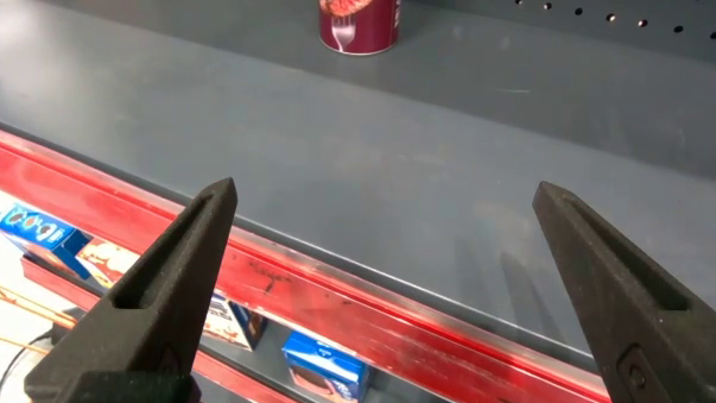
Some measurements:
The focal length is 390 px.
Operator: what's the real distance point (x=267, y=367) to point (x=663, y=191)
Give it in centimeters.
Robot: It's about 47.1 centimeters.
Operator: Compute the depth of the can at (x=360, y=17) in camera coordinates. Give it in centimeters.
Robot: The depth is 26.6 centimeters.
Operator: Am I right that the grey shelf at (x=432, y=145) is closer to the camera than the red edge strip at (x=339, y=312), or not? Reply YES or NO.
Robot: NO
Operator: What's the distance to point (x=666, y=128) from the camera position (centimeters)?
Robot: Looks like 21.3 centimeters.
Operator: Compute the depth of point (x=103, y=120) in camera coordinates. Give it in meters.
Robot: Close to 0.227 meters.
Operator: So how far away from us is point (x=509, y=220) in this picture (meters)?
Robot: Looks like 0.179 meters.
